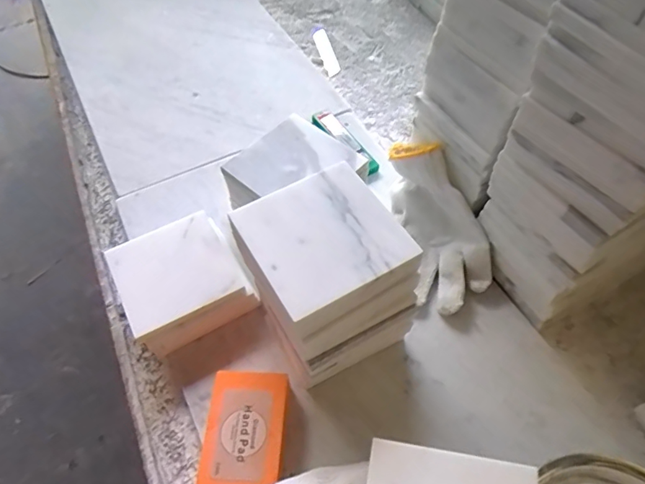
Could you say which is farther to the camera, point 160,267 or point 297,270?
point 160,267

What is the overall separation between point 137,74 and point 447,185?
1.532 feet

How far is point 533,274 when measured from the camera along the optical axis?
1.419 feet

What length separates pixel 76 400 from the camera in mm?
1263

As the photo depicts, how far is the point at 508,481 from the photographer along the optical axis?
28.8cm

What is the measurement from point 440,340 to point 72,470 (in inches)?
43.98

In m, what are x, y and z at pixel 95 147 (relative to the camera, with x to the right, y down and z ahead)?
(-0.290, -0.120, 0.609)

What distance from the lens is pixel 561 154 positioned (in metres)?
0.32

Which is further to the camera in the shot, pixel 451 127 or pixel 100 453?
pixel 100 453

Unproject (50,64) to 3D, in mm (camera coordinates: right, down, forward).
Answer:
(-416, -272, 730)

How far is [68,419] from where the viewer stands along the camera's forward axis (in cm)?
123.2

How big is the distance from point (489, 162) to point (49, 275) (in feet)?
4.87

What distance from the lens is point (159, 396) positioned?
42.7cm

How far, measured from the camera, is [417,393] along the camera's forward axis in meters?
0.41

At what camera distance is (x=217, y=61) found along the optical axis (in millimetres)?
691

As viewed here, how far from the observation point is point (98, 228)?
1.785ft

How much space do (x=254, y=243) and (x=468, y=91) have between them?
0.702 feet

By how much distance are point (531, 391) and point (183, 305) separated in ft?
1.02

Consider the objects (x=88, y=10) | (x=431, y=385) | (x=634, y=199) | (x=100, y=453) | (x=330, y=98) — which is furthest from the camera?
(x=100, y=453)

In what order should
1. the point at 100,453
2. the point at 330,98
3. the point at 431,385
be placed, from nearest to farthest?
the point at 431,385
the point at 330,98
the point at 100,453

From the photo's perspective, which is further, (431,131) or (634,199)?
(431,131)

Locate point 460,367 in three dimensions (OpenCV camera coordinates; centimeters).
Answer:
(12.3, 11.1, 42.7)

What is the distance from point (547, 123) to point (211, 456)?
13.24 inches
